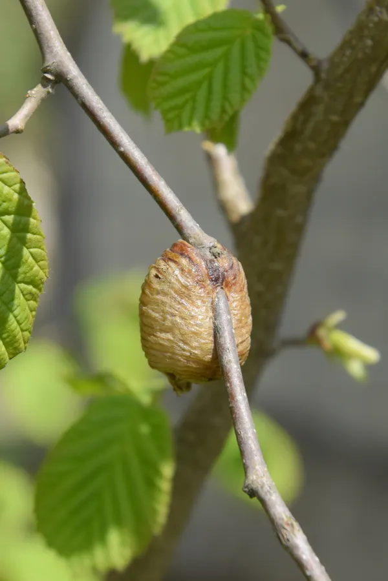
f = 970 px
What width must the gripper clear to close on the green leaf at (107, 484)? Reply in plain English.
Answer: That'd be about 3.2 centimeters.
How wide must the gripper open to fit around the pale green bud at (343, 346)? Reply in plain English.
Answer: That'd be about 0.8 centimeters.
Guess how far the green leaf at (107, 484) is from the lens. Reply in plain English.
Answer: The camera is 24.2 centimeters from the green leaf at (107, 484).
